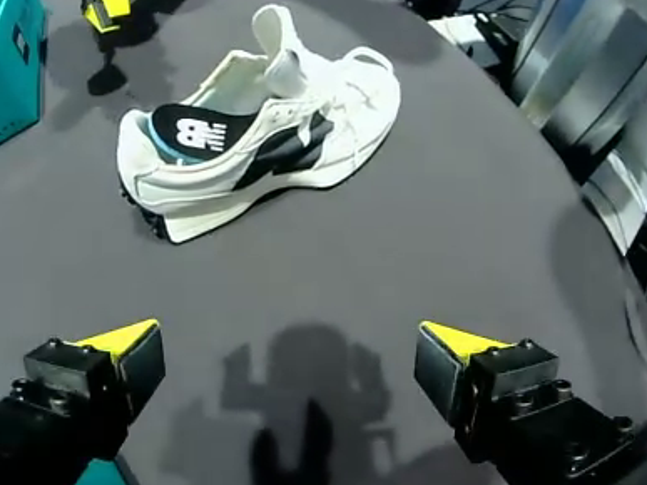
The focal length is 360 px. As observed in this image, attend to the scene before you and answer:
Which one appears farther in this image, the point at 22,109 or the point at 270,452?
the point at 22,109

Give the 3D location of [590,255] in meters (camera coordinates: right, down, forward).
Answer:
(0.337, 0.027, 0.354)

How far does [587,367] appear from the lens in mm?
302

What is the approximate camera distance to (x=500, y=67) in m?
0.814

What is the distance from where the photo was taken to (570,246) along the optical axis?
35.5 cm

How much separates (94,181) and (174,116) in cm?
15.4

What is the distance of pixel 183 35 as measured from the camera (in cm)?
41.1

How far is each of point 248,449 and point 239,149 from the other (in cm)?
23.8

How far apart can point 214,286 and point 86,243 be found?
142 millimetres

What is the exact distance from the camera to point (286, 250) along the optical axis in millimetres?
318

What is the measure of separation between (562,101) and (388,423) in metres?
0.711

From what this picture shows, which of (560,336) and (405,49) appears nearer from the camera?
(560,336)

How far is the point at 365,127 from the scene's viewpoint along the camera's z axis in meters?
0.320

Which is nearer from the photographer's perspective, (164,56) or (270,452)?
(270,452)

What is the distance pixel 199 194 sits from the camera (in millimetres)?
263

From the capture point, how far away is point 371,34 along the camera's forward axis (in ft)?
1.473

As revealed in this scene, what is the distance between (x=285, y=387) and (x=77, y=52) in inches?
21.21

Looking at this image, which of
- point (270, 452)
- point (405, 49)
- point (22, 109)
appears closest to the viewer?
point (270, 452)

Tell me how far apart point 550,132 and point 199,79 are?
0.748m

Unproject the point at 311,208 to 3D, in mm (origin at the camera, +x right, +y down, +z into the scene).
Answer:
(-11, -33, 336)

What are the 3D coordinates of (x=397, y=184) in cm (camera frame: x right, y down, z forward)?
(7.6, -5.8, 35.6)

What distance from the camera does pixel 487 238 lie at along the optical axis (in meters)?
0.346

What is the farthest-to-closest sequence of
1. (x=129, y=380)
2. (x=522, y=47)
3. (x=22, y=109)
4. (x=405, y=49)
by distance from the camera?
(x=522, y=47), (x=405, y=49), (x=22, y=109), (x=129, y=380)
